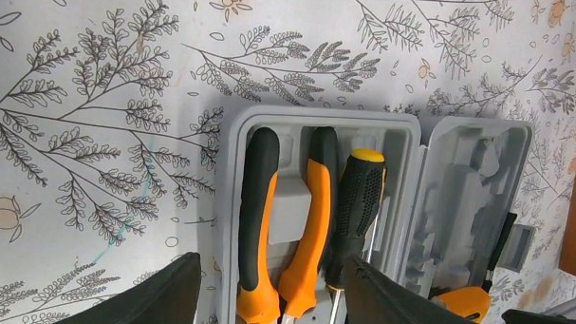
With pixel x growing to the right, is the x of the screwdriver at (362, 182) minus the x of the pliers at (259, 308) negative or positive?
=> positive
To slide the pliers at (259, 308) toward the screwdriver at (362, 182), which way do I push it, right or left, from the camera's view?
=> right
